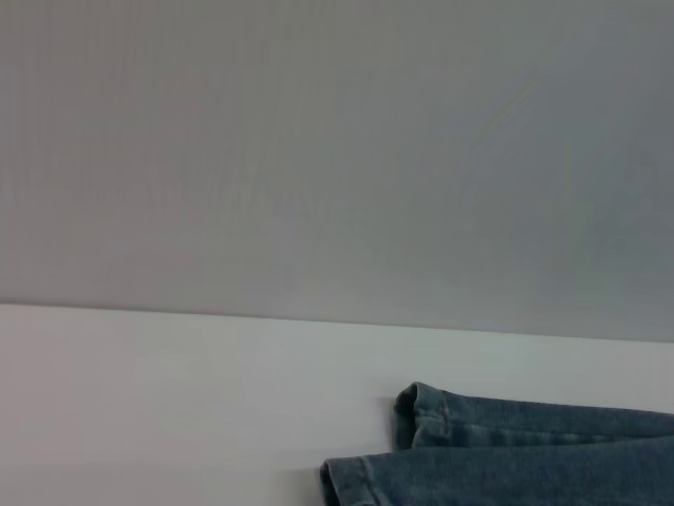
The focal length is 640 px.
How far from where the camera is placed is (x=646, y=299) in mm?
410

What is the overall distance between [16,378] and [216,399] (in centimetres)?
9.5

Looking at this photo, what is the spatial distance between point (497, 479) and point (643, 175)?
17.2 centimetres

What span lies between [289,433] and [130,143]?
6.26 inches

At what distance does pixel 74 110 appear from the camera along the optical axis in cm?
26.8

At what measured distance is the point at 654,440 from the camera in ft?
1.206

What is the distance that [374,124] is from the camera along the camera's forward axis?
29.1cm

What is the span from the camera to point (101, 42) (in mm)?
249

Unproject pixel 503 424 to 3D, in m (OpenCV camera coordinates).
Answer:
(0.094, 0.092, 0.351)

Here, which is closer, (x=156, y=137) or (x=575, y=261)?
(x=156, y=137)

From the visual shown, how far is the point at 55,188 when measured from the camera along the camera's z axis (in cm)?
29.5

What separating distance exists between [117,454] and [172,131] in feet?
0.483

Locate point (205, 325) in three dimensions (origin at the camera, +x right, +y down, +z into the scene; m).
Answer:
(-0.071, 0.039, 0.365)

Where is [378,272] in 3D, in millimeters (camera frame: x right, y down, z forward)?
(27, 9, 362)

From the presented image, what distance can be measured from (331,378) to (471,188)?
0.128 meters

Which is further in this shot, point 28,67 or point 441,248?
point 441,248

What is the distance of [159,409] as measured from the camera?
0.316 meters

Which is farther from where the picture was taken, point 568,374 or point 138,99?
point 568,374

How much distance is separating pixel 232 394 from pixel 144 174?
0.120m

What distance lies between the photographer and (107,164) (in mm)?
290

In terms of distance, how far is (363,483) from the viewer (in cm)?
30.0
